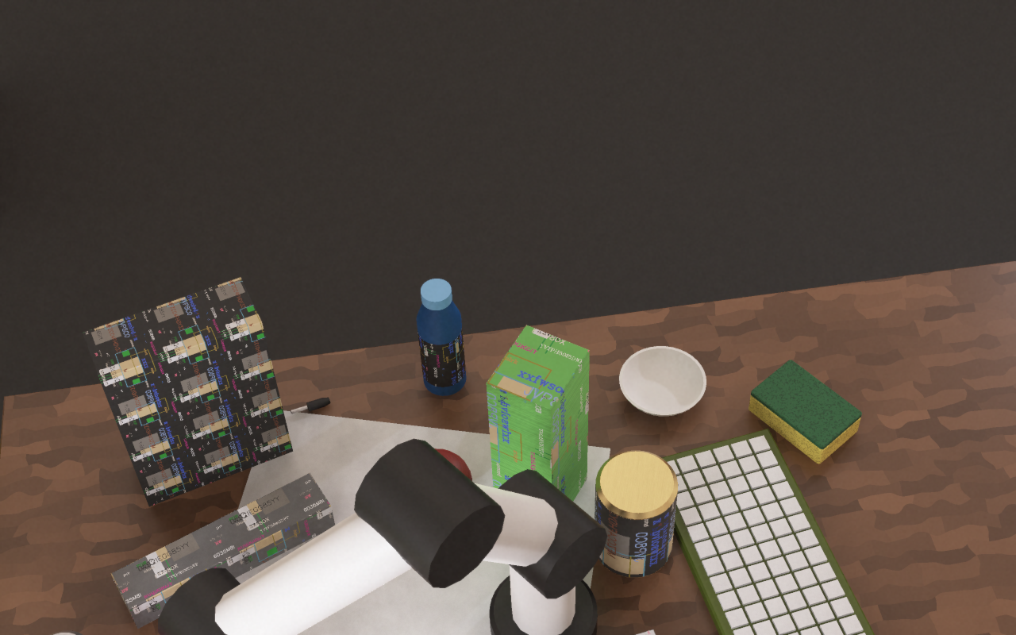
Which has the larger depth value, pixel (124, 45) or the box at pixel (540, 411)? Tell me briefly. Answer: That's pixel (124, 45).
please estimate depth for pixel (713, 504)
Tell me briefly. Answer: Close to 4.7 ft.
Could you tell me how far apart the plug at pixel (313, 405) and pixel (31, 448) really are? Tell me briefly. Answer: About 0.9 ft.
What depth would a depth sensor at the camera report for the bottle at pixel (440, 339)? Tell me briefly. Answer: I'd estimate 4.9 ft.
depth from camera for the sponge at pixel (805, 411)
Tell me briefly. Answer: About 4.9 ft from the camera.
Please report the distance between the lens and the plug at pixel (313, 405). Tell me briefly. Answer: Roughly 5.1 ft from the viewpoint.
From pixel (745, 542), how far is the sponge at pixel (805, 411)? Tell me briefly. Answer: Around 0.5 ft, point to point.
